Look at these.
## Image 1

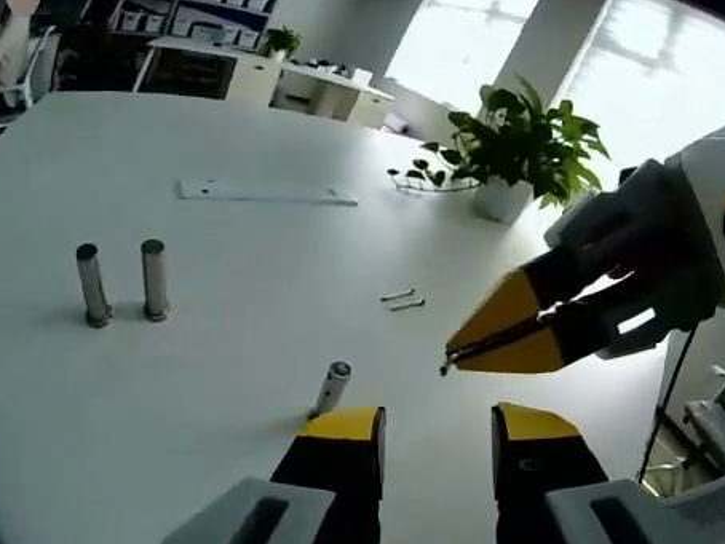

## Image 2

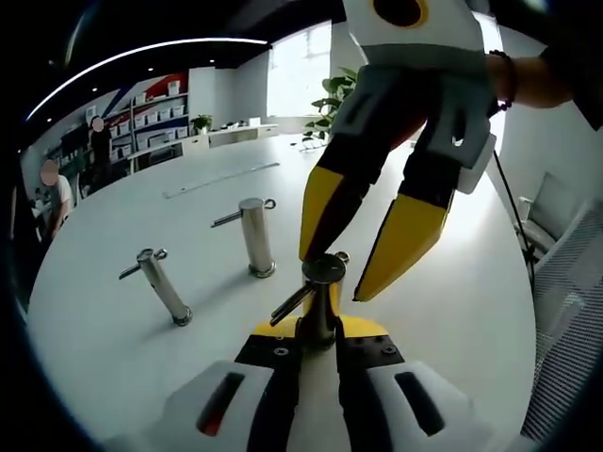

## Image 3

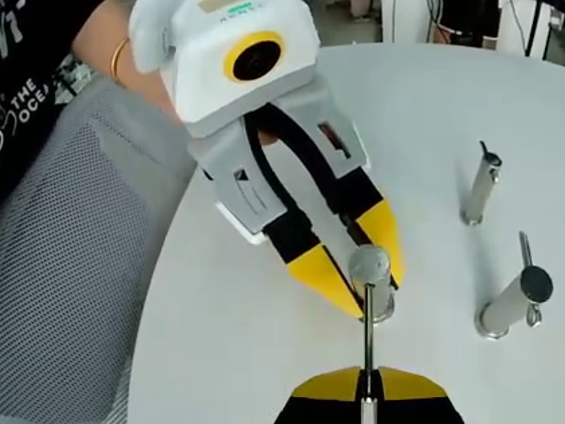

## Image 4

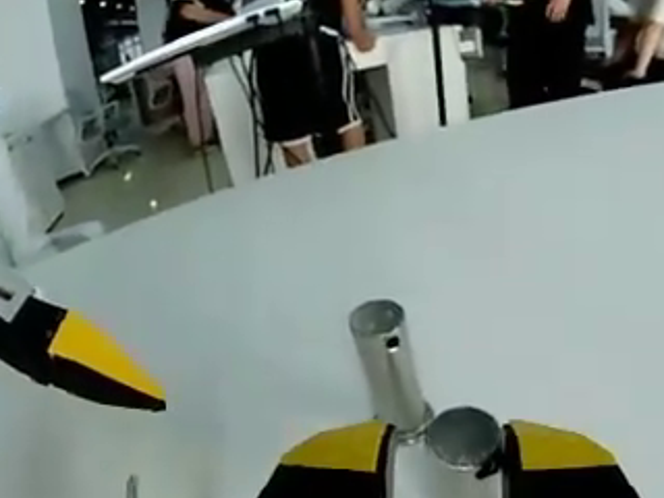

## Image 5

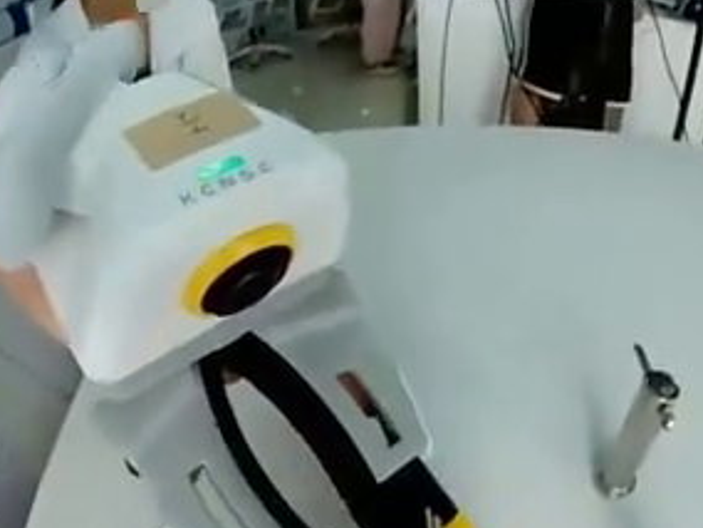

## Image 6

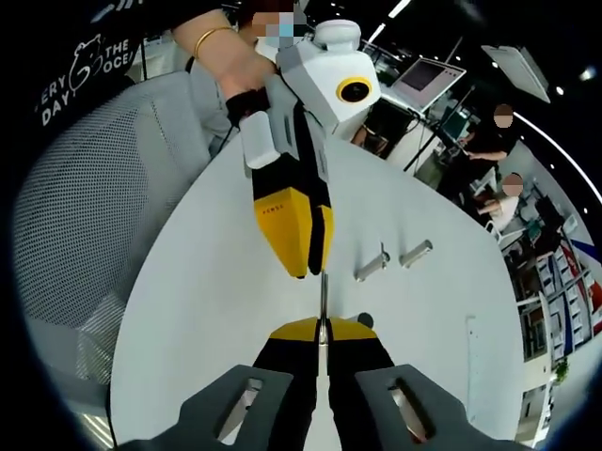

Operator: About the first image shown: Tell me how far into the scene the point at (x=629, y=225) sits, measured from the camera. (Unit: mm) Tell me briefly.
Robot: Around 107 mm.
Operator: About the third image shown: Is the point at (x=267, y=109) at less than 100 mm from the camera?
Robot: no
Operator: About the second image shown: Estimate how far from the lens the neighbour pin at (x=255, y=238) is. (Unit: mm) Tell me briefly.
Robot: Maybe 147 mm.
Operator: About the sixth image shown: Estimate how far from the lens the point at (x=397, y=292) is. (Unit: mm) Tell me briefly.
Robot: Somewhere near 282 mm.
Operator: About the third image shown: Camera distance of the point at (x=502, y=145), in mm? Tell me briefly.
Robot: Looks like 216 mm.
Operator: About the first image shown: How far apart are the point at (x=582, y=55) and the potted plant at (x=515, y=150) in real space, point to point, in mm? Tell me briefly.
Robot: Around 2273 mm, point to point.
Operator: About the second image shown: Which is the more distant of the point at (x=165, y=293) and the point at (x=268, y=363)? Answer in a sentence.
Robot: The point at (x=165, y=293) is the more distant one.
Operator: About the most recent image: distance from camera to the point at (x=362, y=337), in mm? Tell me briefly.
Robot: 80 mm or so.
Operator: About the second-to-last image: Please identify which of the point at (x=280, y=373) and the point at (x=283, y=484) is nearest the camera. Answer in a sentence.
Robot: The point at (x=280, y=373) is closer.
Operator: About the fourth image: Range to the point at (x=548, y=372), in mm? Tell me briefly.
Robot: Close to 176 mm.
